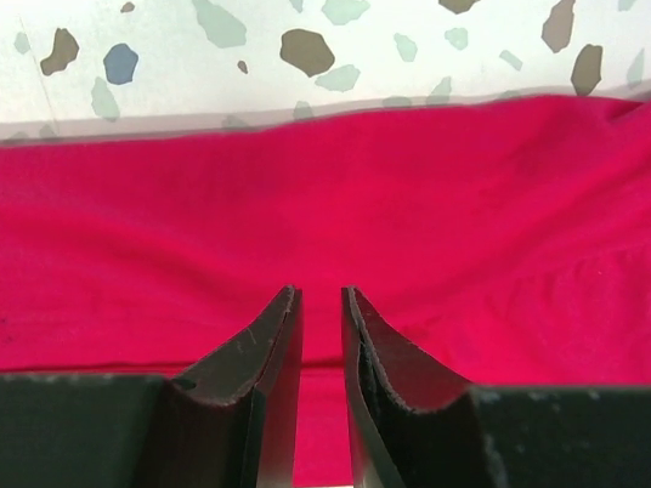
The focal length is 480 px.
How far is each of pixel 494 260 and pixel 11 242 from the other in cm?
21.9

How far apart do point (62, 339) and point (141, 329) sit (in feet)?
0.129

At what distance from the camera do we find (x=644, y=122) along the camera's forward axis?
19.6 cm

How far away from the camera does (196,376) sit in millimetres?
77

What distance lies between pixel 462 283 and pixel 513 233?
3.4 centimetres

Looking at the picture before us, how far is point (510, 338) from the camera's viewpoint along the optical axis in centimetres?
25.0

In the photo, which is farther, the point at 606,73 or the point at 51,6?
the point at 606,73

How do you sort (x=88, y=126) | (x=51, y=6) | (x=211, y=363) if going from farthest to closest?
1. (x=88, y=126)
2. (x=51, y=6)
3. (x=211, y=363)

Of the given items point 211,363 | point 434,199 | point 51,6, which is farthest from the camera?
point 434,199

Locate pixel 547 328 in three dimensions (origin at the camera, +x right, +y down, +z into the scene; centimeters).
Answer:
(11.5, 4.4, 24.8)

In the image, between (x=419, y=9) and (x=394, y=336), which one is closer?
(x=394, y=336)

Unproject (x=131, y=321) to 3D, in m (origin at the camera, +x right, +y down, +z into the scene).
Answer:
(-0.094, 0.038, 0.232)

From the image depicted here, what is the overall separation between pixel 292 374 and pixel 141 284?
14.7cm

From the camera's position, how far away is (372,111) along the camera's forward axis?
194 mm

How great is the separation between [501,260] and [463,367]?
6.4 centimetres

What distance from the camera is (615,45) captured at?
0.186m

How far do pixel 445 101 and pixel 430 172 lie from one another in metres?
0.031

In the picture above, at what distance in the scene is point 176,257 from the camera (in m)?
0.217

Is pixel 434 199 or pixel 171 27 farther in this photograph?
pixel 434 199

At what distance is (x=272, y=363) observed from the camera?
8.5 centimetres

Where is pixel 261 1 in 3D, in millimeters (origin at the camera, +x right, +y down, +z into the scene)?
(-23, -89, 172)

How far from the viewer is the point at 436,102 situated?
194mm

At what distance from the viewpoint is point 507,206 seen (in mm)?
216
